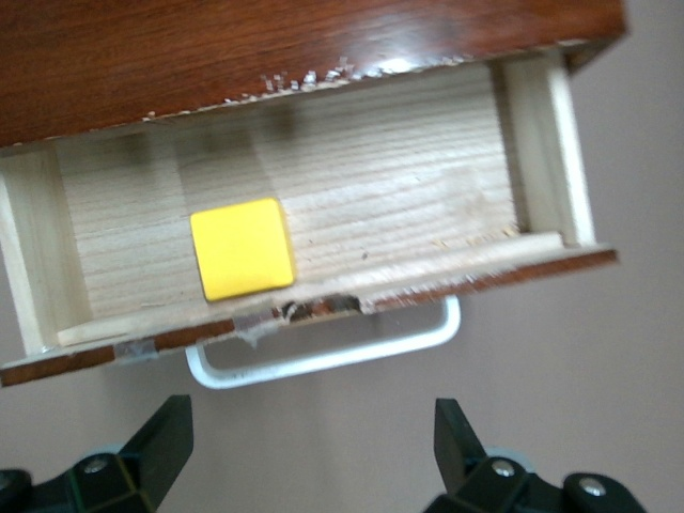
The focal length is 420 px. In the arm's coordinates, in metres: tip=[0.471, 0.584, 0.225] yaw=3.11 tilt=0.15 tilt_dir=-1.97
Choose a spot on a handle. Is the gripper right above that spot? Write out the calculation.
Handle: at (321, 359)
Going straight down, the gripper lands at: (317, 361)
Gap right in the image ≈ 0.002 m
Gap up in the image ≈ 0.001 m
Image right, in the arm's axes = (cos(yaw), sin(yaw)) = (cos(3.11), sin(3.11)) = (-1.000, 0.032)
Image up, in the arm's axes = (-sin(yaw), cos(yaw)) = (-0.032, -1.000)
Move = gap right × image right + gap up × image up = 0.002 × (-1.000, 0.032) + 0.001 × (-0.032, -1.000) = (-0.002, -0.001) m
Target = tip + move = (0.471, 0.584) + (-0.002, -0.001) = (0.469, 0.583) m
Distance to move = √((-0.002)² + (-0.001)²) = 0.002 m
Lined up (within 0.02 m)? 0.002 < 0.02, so yes
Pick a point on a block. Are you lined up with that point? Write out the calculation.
Block: at (243, 249)
Going straight down, the gripper lands at: (317, 361)
Gap right in the image ≈ -0.040 m
Gap up in the image ≈ 0.067 m
Image right, in the arm's axes = (cos(yaw), sin(yaw)) = (cos(3.11), sin(3.11)) = (-1.000, 0.032)
Image up, in the arm's axes = (-sin(yaw), cos(yaw)) = (-0.032, -1.000)
Move = gap right × image right + gap up × image up = -0.040 × (-1.000, 0.032) + 0.067 × (-0.032, -1.000) = (0.038, -0.068) m
Target = tip + move = (0.471, 0.584) + (0.038, -0.068) = (0.509, 0.516) m
Distance to move = √(0.038² + (-0.068)²) = 0.078 m
Lined up (within 0.02 m)? 0.078 ≥ 0.02, so no
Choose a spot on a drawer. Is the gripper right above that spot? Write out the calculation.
Drawer: at (375, 182)
Going straight down, the gripper lands at: (317, 361)
Gap right in the image ≈ 0.040 m
Gap up in the image ≈ 0.113 m
Image right, in the arm's axes = (cos(yaw), sin(yaw)) = (cos(3.11), sin(3.11)) = (-1.000, 0.032)
Image up, in the arm's axes = (-sin(yaw), cos(yaw)) = (-0.032, -1.000)
Move = gap right × image right + gap up × image up = 0.040 × (-1.000, 0.032) + 0.113 × (-0.032, -1.000) = (-0.044, -0.112) m
Target = tip + move = (0.471, 0.584) + (-0.044, -0.112) = (0.427, 0.472) m
Distance to move = √((-0.044)² + (-0.112)²) = 0.120 m
Lined up (within 0.02 m)? 0.120 ≥ 0.02, so no
